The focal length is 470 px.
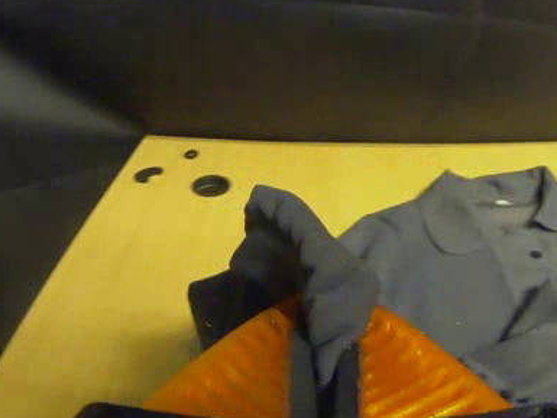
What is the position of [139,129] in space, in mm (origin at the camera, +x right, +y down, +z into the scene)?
(-223, -134, 707)

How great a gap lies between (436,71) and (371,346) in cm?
54.8

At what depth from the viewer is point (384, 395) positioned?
0.303 ft

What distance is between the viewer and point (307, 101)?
0.63m

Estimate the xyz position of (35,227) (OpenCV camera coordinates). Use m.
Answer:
(-0.404, 0.059, 0.706)

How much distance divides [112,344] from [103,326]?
2.8cm

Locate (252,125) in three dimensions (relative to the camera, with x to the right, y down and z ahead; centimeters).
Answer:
(-4.0, -14.0, 68.0)

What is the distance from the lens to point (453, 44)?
530mm

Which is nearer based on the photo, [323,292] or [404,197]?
[323,292]

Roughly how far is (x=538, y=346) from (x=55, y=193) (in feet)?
2.32

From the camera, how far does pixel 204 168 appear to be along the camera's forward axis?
668 mm

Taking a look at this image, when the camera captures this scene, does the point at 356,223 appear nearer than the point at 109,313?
No

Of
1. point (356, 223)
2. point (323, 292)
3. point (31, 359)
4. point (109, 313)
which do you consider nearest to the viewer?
point (323, 292)

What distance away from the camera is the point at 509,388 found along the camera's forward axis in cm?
30.6

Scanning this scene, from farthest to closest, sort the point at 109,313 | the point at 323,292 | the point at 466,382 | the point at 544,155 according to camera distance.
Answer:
the point at 544,155, the point at 109,313, the point at 323,292, the point at 466,382

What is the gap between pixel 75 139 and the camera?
68.6 centimetres

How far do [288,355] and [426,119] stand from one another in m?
0.60

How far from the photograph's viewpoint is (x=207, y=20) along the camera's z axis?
0.52 metres

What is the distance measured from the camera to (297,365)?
0.11 meters

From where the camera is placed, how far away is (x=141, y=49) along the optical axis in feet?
1.85

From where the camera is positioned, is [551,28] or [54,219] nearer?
[551,28]

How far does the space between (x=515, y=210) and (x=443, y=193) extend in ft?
0.33

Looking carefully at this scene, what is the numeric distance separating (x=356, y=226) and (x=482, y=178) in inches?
8.48
